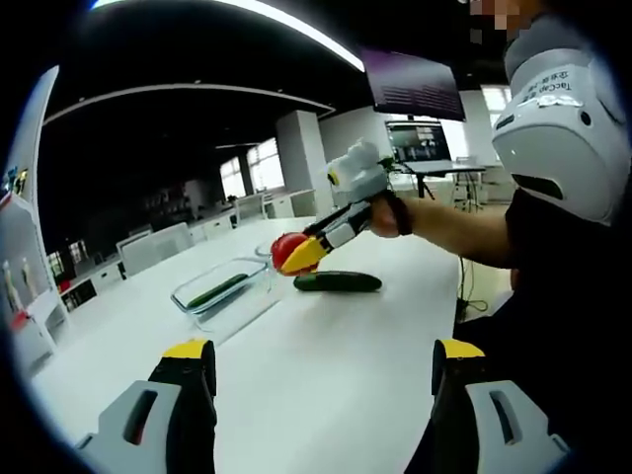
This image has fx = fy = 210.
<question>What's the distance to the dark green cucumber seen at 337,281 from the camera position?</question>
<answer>Roughly 34.6 cm</answer>
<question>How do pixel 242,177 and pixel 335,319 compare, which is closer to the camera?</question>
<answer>Pixel 335,319</answer>
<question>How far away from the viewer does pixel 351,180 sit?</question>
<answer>Roughly 26.3 cm</answer>
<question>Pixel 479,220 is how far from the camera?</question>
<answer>Roughly 28.3 cm</answer>
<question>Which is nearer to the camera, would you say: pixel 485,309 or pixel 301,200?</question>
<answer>Pixel 485,309</answer>
